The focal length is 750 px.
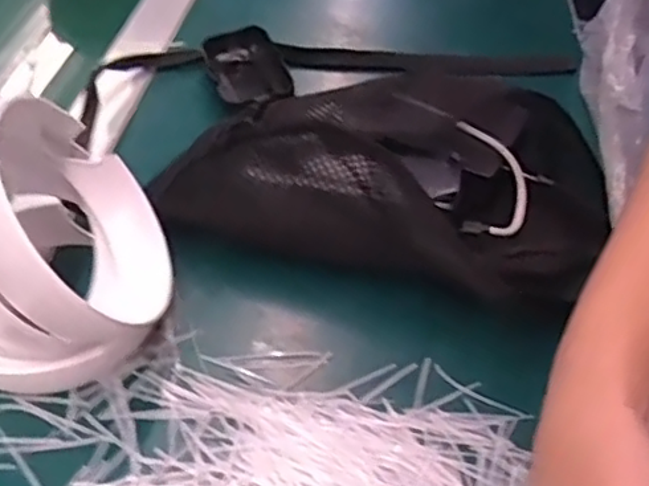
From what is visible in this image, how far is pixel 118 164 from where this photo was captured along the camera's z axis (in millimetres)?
392

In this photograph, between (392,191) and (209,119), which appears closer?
(392,191)

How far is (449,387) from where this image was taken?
0.384 metres

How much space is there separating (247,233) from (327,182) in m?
0.054

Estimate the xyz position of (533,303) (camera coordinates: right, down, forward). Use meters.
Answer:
(0.109, 0.032, 0.395)

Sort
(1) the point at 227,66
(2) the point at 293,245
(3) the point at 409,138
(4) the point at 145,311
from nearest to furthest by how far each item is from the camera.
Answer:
1. (4) the point at 145,311
2. (2) the point at 293,245
3. (3) the point at 409,138
4. (1) the point at 227,66

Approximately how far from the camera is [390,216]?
0.402 meters

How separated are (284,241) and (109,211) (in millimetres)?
95

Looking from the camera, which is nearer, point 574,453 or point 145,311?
point 574,453

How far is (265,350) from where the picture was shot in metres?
0.394

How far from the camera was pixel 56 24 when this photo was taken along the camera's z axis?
0.762m

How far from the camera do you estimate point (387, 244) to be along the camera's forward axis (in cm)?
40.5

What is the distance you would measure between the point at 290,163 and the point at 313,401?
132 millimetres

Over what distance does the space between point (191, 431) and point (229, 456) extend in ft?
0.078

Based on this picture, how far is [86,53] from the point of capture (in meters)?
0.783

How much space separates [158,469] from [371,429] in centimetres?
10.0

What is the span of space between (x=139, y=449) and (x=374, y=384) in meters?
0.118

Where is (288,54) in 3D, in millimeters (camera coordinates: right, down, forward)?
(-29, -147, 588)

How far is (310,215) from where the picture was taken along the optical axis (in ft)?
1.342

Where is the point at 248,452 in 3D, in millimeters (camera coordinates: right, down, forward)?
(-35, 95, 343)

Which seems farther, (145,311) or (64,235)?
(64,235)

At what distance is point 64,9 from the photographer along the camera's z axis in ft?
2.479

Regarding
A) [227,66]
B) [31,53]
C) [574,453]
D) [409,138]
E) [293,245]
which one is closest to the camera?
[574,453]
